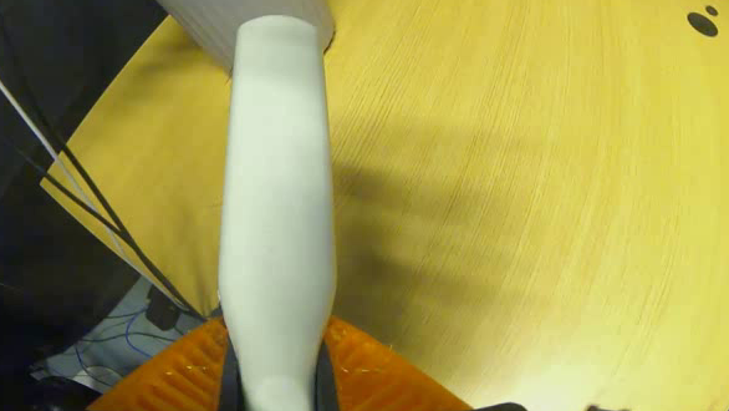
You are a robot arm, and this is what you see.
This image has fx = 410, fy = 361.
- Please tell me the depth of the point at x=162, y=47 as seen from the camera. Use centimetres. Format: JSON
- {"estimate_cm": 65.8}
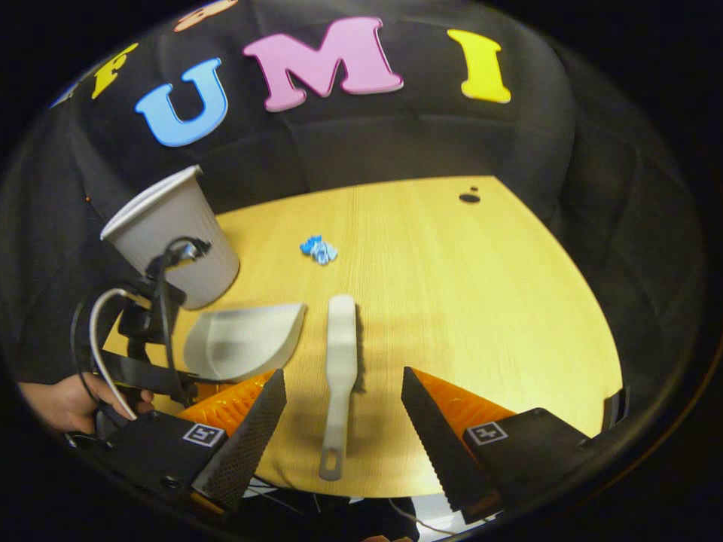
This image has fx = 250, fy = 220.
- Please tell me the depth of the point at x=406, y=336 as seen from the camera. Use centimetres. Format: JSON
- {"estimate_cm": 30.5}
